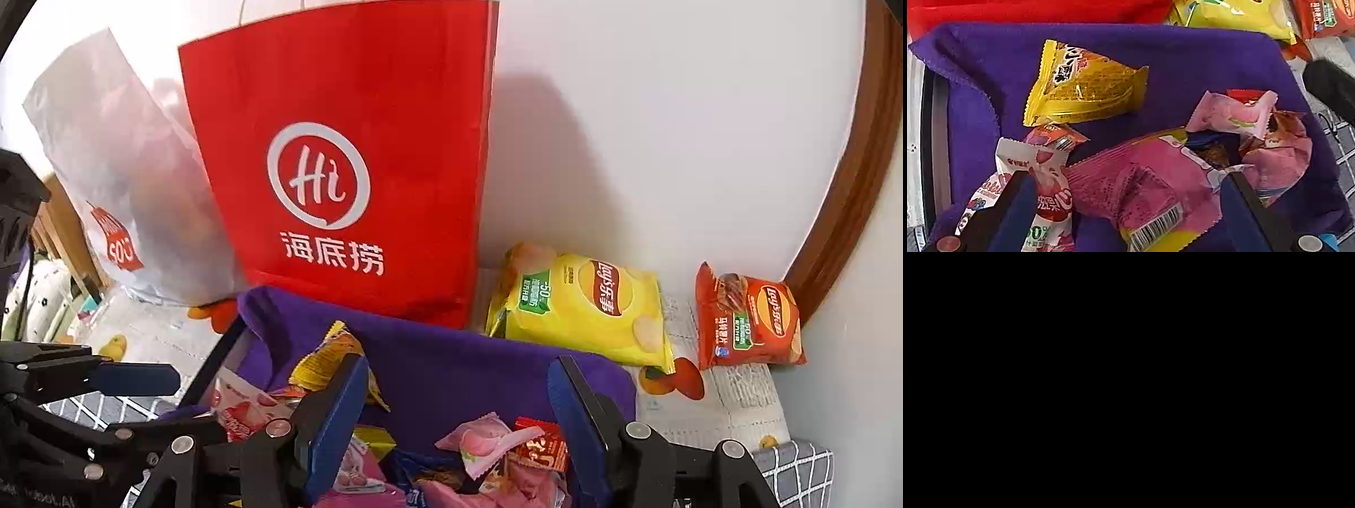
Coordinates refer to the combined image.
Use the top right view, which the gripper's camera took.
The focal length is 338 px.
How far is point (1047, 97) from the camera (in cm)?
22.9
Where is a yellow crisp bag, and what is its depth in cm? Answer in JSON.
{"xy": [1234, 0], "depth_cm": 34.2}
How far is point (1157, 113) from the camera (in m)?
0.283
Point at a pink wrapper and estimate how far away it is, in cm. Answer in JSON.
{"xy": [1152, 192], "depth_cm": 17.8}
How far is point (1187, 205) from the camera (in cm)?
17.7
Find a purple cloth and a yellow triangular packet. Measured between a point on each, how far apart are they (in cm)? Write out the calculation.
Purple cloth: at (1188, 60), depth ≈ 31.7 cm
Yellow triangular packet: at (1085, 85), depth ≈ 22.2 cm
Difference across the image ≈ 9.0 cm
Depth difference = 31.7 - 22.2 = 9.5 cm
Straight-line distance = √(difference across the image² + depth difference²) = √(9.0² + 9.5²) = 13.1 cm
